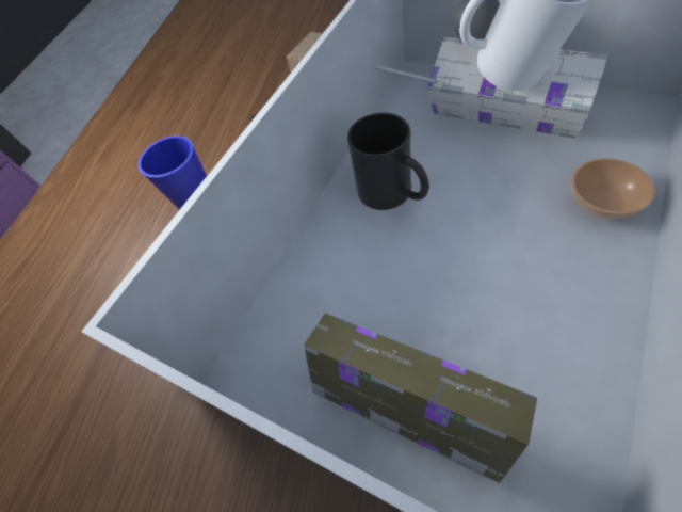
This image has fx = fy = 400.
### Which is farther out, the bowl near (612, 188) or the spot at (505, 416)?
the bowl near (612, 188)

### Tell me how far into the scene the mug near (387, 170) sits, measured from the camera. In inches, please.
17.8 inches

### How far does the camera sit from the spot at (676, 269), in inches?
14.3 inches

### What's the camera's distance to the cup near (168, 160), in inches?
20.3 inches

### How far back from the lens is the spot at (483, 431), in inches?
11.3 inches

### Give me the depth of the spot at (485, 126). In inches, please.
22.1 inches

